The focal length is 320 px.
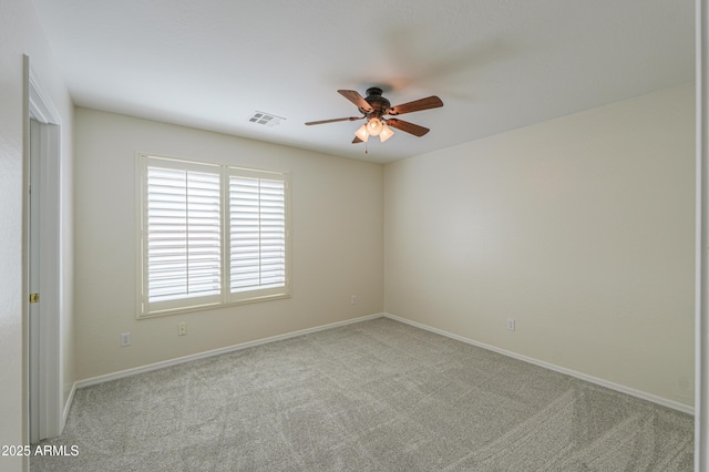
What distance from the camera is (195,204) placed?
11.5 ft

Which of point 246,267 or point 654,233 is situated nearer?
point 654,233

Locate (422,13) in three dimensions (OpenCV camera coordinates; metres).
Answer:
(0.37, -1.21, 1.75)

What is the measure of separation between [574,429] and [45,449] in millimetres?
3599

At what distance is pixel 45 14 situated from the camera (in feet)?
5.72

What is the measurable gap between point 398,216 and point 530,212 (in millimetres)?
1991

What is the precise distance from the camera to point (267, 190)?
4039mm

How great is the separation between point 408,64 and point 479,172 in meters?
2.08

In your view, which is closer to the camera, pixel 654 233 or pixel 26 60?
pixel 26 60

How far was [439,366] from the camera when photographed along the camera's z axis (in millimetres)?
3355

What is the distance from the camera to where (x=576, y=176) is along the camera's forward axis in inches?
122

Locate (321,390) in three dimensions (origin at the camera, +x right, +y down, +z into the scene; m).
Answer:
(-0.29, 1.38, 2.87)

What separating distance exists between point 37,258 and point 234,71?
6.01 feet

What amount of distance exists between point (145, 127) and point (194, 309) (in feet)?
6.39

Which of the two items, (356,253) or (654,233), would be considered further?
(356,253)

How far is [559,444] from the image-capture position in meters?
2.13

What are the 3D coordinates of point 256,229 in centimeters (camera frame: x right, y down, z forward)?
(-120, -7, 394)

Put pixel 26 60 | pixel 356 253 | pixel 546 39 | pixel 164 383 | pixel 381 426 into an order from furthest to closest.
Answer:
1. pixel 356 253
2. pixel 164 383
3. pixel 381 426
4. pixel 546 39
5. pixel 26 60

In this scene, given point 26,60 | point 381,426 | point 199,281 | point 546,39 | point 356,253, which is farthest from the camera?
point 356,253

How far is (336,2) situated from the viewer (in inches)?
66.0

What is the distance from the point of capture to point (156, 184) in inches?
129

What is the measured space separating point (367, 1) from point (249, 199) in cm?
271

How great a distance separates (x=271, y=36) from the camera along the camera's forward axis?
6.37 ft
